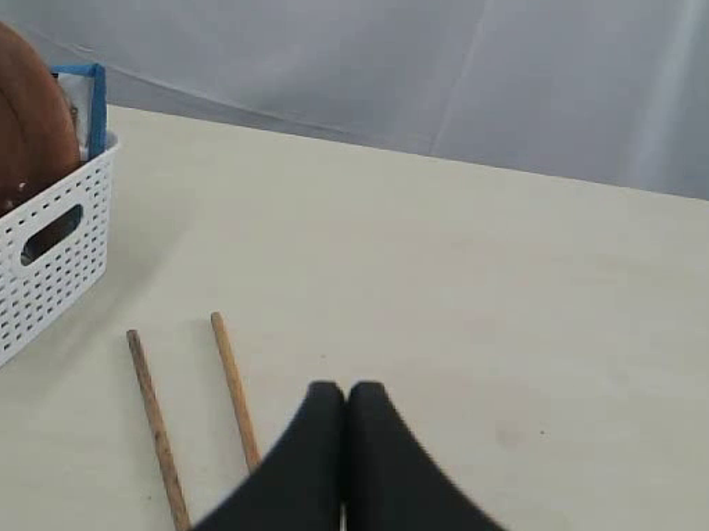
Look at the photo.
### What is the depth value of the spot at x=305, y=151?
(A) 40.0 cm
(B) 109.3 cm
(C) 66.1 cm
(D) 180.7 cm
C

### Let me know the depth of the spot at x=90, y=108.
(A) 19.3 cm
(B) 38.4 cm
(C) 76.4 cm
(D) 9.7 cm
B

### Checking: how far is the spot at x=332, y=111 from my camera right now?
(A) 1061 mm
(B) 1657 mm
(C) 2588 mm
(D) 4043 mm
A

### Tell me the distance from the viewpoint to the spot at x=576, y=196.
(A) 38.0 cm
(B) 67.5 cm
B

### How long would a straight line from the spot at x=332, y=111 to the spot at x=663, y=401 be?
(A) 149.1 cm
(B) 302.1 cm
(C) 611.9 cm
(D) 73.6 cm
D

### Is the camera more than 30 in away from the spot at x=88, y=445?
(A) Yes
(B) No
B

